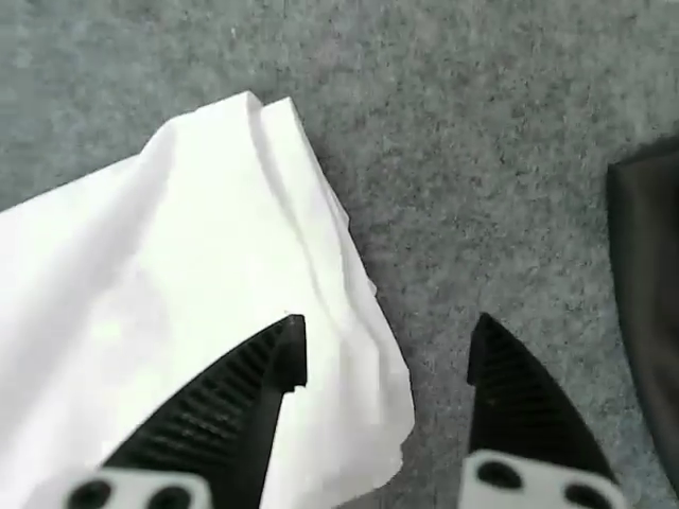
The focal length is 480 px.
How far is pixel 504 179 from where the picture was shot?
195mm

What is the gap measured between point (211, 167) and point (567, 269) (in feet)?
0.494

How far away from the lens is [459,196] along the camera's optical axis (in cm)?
19.3

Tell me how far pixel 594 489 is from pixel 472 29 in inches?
6.52

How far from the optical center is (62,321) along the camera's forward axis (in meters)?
0.176

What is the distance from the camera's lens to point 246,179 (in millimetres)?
180

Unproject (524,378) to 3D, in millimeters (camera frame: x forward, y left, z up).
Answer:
(102, -42, -27)

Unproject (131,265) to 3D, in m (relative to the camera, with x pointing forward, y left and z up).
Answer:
(0.177, 0.072, -0.005)

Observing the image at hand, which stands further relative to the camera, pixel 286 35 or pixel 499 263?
pixel 499 263

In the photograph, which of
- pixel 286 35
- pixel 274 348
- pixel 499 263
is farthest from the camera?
pixel 499 263

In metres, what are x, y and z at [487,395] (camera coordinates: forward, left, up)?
(0.097, -0.032, -0.029)

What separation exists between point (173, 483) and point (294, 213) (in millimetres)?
121

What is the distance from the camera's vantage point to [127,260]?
6.97 inches

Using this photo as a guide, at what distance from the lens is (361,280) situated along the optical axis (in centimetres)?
19.2

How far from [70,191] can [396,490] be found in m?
0.175

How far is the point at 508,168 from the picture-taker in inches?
7.65

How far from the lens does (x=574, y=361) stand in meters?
0.210

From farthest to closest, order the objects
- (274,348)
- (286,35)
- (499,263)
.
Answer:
(499,263) → (286,35) → (274,348)

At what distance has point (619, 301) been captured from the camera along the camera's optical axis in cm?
20.7

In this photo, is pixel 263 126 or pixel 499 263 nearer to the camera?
pixel 263 126

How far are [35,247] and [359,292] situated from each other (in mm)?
119

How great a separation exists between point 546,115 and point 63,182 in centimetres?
18.4

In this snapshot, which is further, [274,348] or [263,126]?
[263,126]
